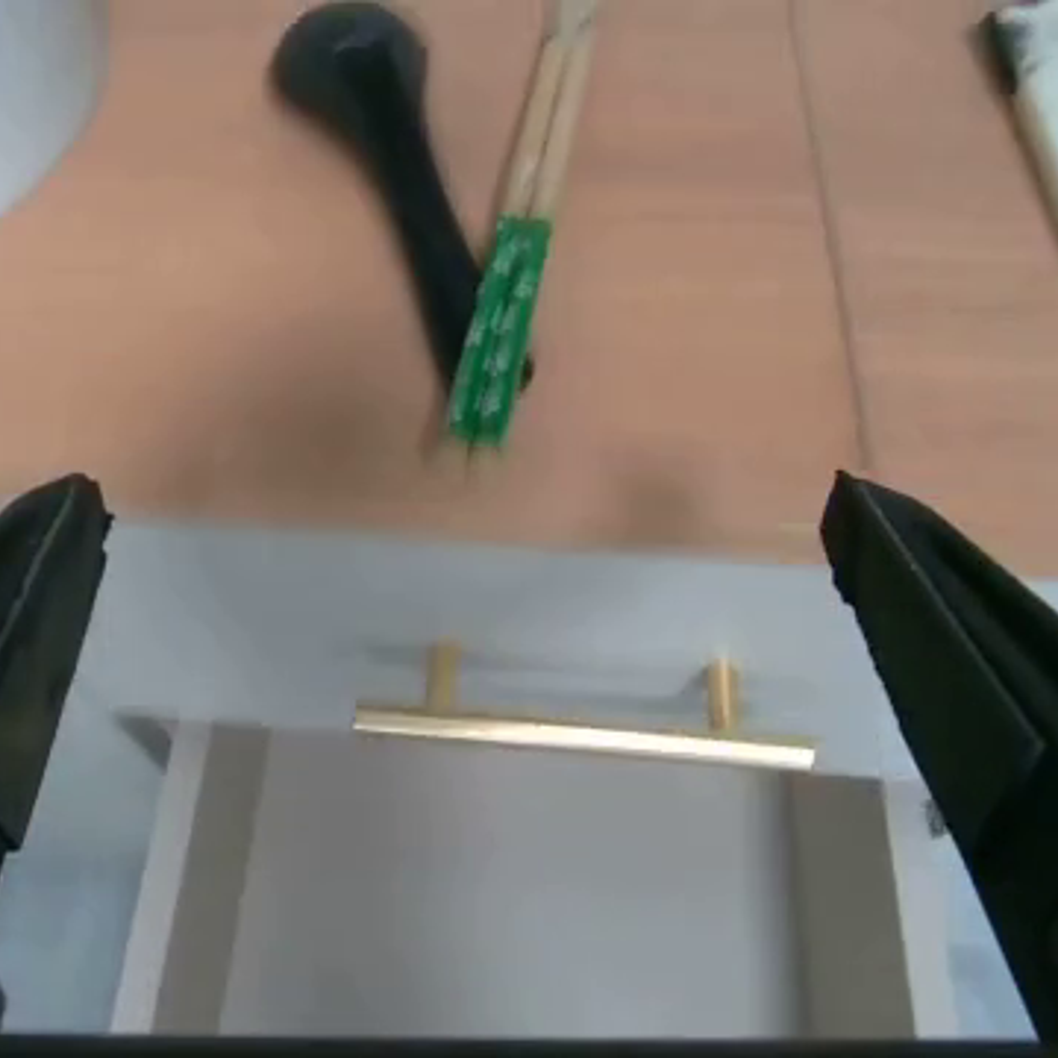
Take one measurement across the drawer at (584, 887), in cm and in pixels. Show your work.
True size ≈ 36.7 cm
Edge pixels: (142, 877), (938, 895)
Size in the image = √((938 − 142)² + (895 − 877)²) = 796 px
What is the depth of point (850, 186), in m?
0.272
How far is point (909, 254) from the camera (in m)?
0.255
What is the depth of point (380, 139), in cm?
27.0
